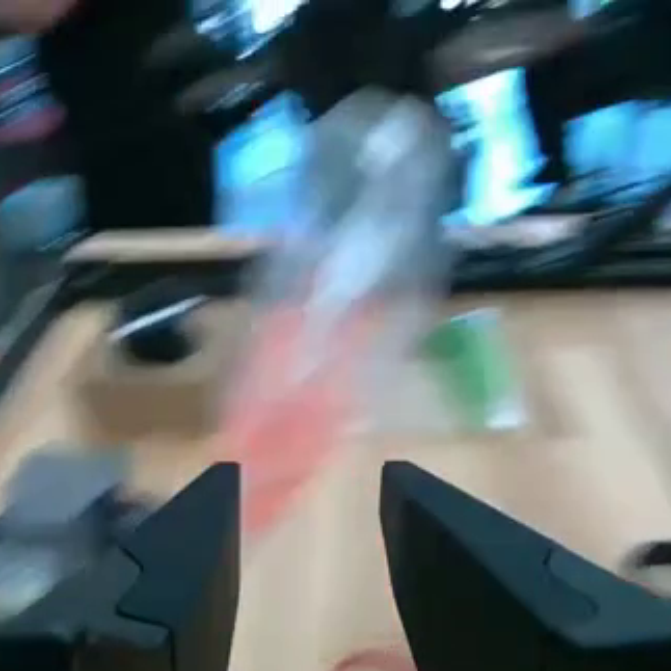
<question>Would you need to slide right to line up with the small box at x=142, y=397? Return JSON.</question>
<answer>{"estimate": false}</answer>
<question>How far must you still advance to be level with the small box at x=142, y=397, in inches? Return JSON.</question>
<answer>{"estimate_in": 14.3}</answer>
